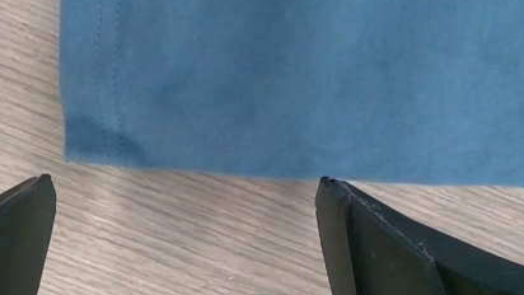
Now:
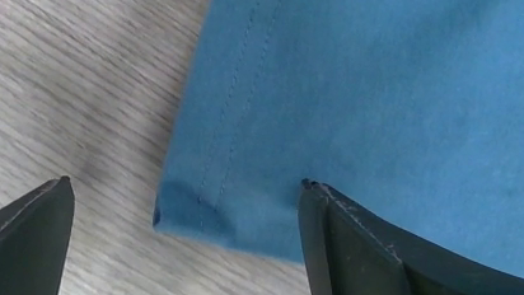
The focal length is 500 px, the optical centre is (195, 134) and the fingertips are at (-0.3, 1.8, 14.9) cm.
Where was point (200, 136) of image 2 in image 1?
[82, 68]
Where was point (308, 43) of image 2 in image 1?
out of view
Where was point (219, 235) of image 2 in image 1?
[126, 157]
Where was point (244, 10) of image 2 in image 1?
out of view
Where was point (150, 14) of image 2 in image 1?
out of view
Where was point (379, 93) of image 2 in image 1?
out of view
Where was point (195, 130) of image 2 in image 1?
[76, 64]
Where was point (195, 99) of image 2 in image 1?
[70, 36]
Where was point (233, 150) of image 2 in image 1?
[115, 76]
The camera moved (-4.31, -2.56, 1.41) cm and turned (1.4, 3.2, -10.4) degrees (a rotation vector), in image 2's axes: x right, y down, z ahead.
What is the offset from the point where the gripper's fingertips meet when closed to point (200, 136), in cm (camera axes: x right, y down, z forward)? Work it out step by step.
In image 1: (82, 68)
Lens distortion: small
Without the rotation = (82, 68) rotated by (-1.4, -3.2, 10.4) degrees = (66, 57)
Parallax in x = 66 - 200 = -134 px
Pixels from centre = 66 - 195 = -129 px
Depth = (focal length * move right - pixels from centre * move ahead) / parallax = (500 * (-4.31) - (-129) * 1.41) / (-134) = (-2155 - (-181.89)) / (-134) = -1973.11 / (-134) = 14.7 cm
Right of the camera = (x - centre x) * depth / focal length = (200 - 195) * 14.7 / 500 = 0.1 cm
Down from the camera = (y - centre y) * depth / focal length = (136 - 134) * 14.7 / 500 = 0.1 cm
Offset = (right, down, depth) - fingertips = (0.1, 0.1, 14.7) - (-0.3, 1.8, 14.9) = (0.4, -1.7, -0.2) cm
Is that point where the fingertips would close? maybe
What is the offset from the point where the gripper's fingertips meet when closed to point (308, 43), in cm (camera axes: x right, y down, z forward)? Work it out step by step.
In image 1: out of view, so can't triangulate
Depth: about 14.1 cm
Right of the camera = (x - centre x) * depth / focal length = (308 - 195) * 14.1 / 500 = 3.2 cm
Down from the camera = (y - centre y) * depth / focal length = (43 - 134) * 14.1 / 500 = -2.6 cm
Offset = (right, down, depth) - fingertips = (3.2, -2.6, 14.1) - (-0.3, 1.8, 14.9) = (3.5, -4.4, -0.8) cm
Is that point where the fingertips would close? no
